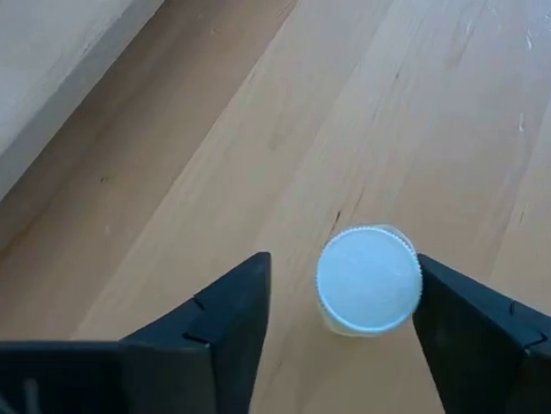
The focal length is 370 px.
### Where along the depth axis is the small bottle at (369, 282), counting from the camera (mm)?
91

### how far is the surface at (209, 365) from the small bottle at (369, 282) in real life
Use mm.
46

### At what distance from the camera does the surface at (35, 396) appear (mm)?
39

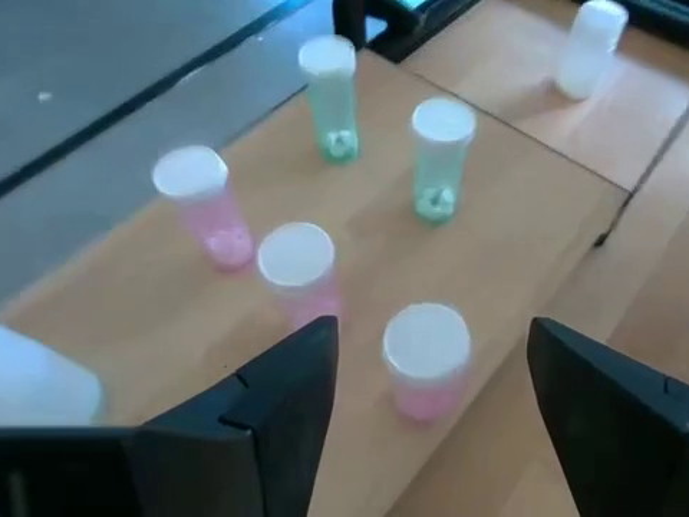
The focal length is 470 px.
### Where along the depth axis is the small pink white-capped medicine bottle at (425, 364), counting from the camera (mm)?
134

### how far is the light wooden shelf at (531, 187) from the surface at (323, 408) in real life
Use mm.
196

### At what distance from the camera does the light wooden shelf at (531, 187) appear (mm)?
242

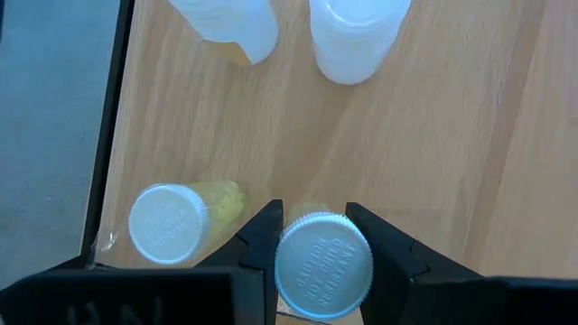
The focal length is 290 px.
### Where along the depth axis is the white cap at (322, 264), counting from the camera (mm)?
73

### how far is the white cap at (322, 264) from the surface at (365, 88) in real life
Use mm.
99

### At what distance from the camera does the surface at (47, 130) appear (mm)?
1006

